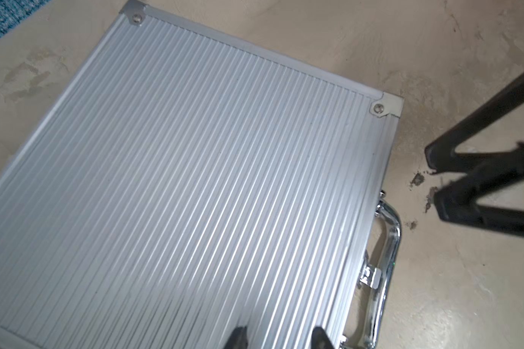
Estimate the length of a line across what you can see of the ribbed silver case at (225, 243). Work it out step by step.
Actual span ≈ 19.5 cm
Edges: (9, 164), (353, 291)
Span in pixels = √((353 - 9)² + (291 - 164)²) = 367 px
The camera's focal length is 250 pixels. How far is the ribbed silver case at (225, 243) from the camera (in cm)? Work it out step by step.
Depth = focal length · actual span / span in pixels = 250 · 19.5 / 367 = 13.3 cm
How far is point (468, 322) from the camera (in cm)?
18.6
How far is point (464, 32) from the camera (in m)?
0.260
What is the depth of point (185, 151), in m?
0.146
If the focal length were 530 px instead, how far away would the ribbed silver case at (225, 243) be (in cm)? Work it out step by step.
Depth = focal length · actual span / span in pixels = 530 · 19.5 / 367 = 28.2 cm
